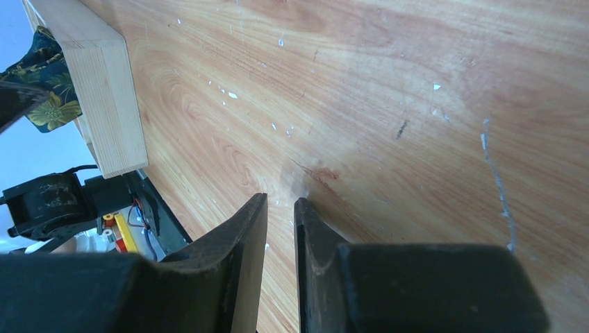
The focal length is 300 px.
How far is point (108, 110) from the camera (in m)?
0.325
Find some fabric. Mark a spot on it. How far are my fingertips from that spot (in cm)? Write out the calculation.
Where the fingertips would meet: pixel (279, 200), depth ≈ 14.9 cm
Fabric: pixel (39, 71), depth ≈ 28.8 cm
Ahead = object depth − fingertip depth = 28.8 − 14.9 = 13.9 cm
Right of the fingertips ≈ -23.9 cm
Down from the fingertips ≈ -10.9 cm
Distance = √(ahead² + right² + down²) = √(13.9² + (-23.9)² + (-10.9)²) = 29.7 cm
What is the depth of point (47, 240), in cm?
41.4
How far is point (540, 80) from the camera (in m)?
0.066
